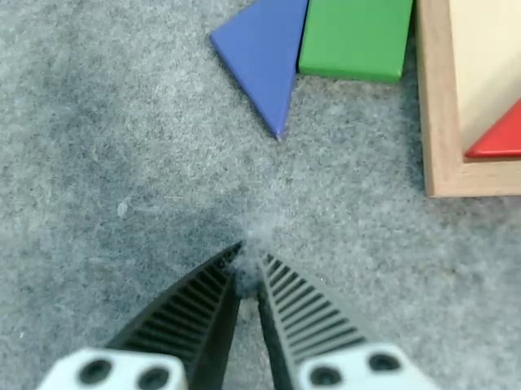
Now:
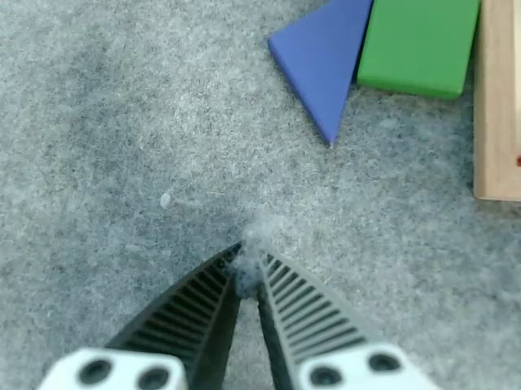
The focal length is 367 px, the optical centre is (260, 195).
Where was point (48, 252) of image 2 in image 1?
[15, 274]
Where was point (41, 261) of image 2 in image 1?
[8, 283]
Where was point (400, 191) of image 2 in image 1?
[352, 176]
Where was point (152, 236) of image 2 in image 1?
[115, 246]
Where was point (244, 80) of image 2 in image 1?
[191, 81]
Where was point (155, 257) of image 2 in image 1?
[120, 267]
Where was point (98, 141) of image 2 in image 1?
[53, 157]
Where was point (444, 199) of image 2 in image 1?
[396, 179]
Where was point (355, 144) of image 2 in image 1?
[305, 134]
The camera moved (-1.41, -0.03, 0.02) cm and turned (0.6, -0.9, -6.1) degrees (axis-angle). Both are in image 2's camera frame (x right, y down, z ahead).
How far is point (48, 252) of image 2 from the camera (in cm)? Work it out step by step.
In image 1: (15, 274)
Lens distortion: small
Corrected for the turn = (15, 274) rotated by (-0.6, 0.9, 6.1) degrees = (16, 251)
Shift in x = 16 - 48 = -32 px
Pixels from centre = 16 - 260 = -244 px
Depth = (focal length * move right - pixels from centre * move ahead) / shift = (367 * (-1.41) - (-244) * 0.02) / (-32) = (-517.47 - (-4.88)) / (-32) = -512.59 / (-32) = 16.0 cm
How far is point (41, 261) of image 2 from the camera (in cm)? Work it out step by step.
In image 1: (8, 283)
Lens distortion: small
Corrected for the turn = (8, 283) rotated by (-0.6, 0.9, 6.1) degrees = (8, 259)
Shift in x = 8 - 41 = -33 px
Pixels from centre = 8 - 260 = -252 px
Depth = (focal length * move right - pixels from centre * move ahead) / shift = (367 * (-1.41) - (-252) * 0.02) / (-33) = (-517.47 - (-5.04)) / (-33) = -512.43 / (-33) = 15.5 cm
